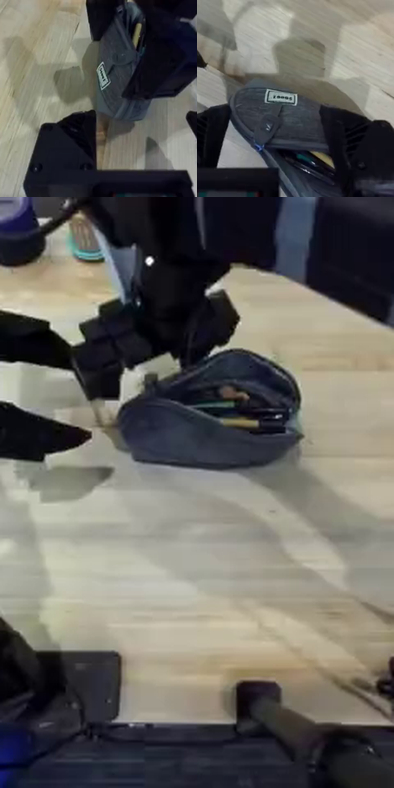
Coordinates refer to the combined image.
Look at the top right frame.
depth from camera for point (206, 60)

254mm

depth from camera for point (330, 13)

236mm

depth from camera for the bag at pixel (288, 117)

210mm

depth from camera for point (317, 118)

222mm

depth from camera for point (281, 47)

249mm

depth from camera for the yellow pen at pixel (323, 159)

261mm

